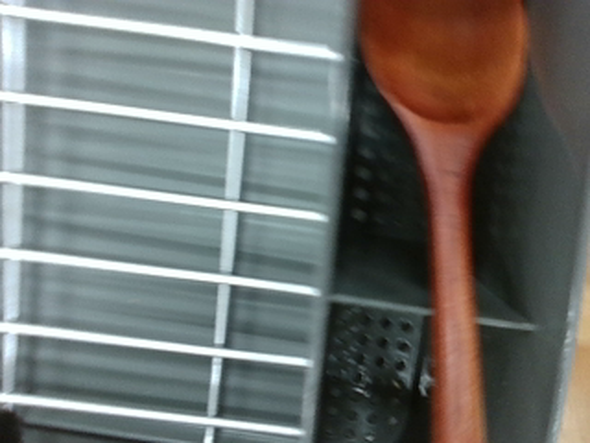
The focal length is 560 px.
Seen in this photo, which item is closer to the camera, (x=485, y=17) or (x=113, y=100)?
(x=485, y=17)

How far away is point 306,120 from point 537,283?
0.120 meters

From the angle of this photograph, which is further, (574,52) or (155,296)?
(155,296)

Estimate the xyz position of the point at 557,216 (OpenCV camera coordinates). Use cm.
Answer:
(5.8, -0.1, 12.9)

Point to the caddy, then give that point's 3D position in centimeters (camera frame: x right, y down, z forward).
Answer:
[369,360], at (2.7, 5.7, 23.0)

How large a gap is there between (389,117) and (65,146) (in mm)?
132

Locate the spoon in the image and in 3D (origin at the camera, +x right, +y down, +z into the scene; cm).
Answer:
(443, 167), at (3.3, -1.3, 13.3)

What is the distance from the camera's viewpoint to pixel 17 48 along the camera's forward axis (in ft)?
0.721

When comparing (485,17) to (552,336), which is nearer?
(552,336)

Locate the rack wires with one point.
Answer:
(166,203)

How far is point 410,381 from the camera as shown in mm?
229

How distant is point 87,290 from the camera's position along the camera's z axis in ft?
0.803

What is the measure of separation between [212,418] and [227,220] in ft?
0.273

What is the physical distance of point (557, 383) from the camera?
0.122 metres

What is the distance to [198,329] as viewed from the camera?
247 millimetres

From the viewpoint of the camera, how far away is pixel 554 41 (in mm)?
142

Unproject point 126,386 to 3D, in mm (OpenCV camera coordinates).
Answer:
(-79, 74, 251)

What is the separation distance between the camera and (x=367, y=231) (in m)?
0.221

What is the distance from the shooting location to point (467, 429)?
4.38 inches
